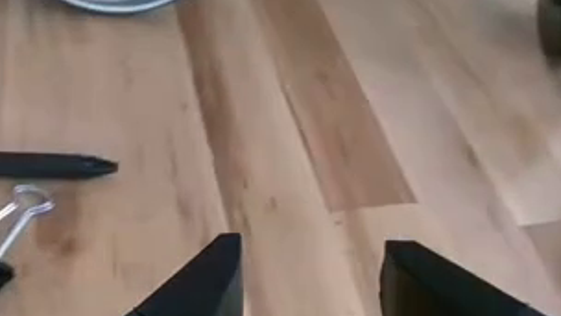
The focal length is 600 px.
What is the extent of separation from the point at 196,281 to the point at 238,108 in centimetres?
20.7

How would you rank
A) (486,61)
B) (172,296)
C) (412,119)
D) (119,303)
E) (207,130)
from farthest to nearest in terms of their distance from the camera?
1. (486,61)
2. (412,119)
3. (207,130)
4. (119,303)
5. (172,296)

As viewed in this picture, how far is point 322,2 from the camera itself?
35.8 centimetres

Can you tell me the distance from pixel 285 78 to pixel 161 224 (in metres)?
0.109

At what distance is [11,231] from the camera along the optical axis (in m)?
0.220

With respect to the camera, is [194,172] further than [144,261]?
Yes

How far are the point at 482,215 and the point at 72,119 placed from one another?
0.188 meters

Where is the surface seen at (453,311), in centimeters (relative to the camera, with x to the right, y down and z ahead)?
(2.1, 1.9, 7.5)

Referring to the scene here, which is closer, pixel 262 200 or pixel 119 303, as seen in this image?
pixel 119 303

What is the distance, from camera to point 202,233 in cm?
23.6

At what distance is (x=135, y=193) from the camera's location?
0.795 feet

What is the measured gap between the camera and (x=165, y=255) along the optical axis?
22.7 cm

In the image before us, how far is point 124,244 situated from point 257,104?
0.327 feet

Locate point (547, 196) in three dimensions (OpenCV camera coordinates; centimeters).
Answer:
(12.6, 1.8, 28.7)

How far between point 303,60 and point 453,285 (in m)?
0.246

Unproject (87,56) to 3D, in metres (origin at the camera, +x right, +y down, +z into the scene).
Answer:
(-0.094, -0.050, 0.289)

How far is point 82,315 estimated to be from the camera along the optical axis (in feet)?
0.673

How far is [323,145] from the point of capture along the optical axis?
0.923ft

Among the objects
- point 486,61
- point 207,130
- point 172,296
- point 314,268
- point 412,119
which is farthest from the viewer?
point 486,61

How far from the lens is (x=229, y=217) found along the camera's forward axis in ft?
0.801

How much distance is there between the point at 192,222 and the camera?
0.782 feet

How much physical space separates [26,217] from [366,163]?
0.148 meters

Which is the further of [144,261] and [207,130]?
[207,130]
